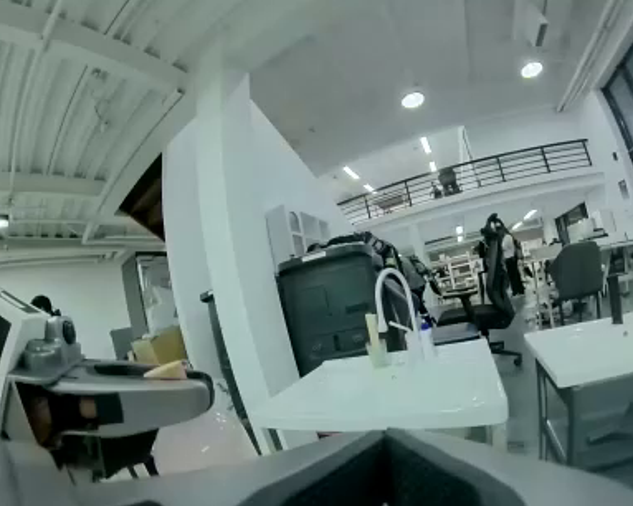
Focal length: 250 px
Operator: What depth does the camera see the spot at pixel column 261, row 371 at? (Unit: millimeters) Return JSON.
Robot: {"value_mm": 1016}
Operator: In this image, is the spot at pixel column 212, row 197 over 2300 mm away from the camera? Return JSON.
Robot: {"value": false}
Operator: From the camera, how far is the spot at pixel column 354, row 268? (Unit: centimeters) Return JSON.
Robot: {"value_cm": 122.2}
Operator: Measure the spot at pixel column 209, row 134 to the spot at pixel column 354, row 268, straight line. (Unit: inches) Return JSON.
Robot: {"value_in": 40.8}
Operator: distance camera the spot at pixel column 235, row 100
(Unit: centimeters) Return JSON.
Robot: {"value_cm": 139.8}
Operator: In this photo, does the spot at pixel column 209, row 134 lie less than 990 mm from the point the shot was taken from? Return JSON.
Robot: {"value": false}
